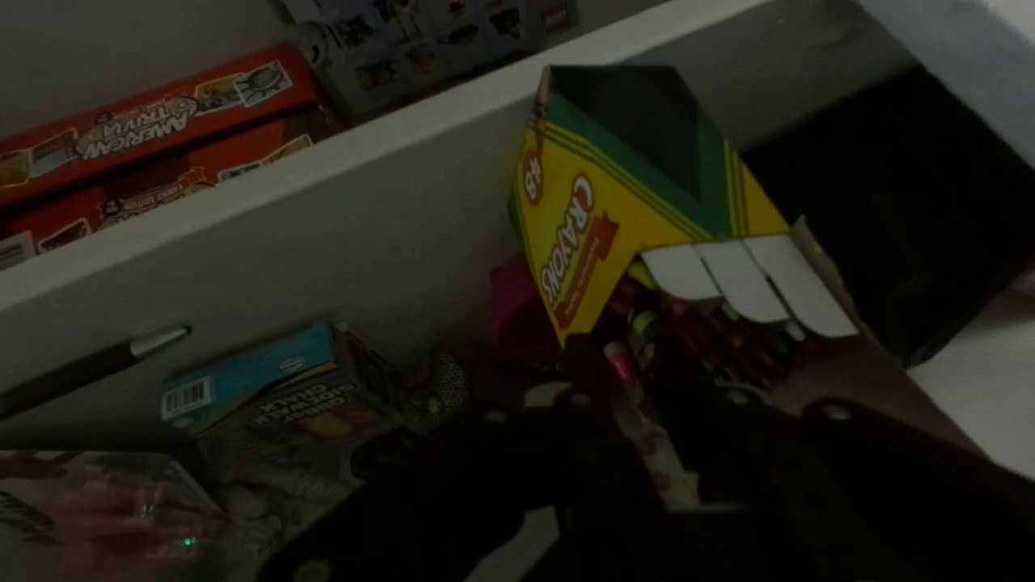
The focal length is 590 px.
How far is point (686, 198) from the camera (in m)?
0.184
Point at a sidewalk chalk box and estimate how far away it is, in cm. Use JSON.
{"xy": [275, 397], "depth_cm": 27.7}
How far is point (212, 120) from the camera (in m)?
0.426
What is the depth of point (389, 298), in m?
0.286
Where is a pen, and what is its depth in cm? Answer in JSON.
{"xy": [89, 372], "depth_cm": 25.4}
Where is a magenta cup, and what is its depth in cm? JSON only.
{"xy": [513, 311], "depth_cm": 27.6}
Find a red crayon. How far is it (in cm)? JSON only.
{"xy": [621, 367], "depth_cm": 20.5}
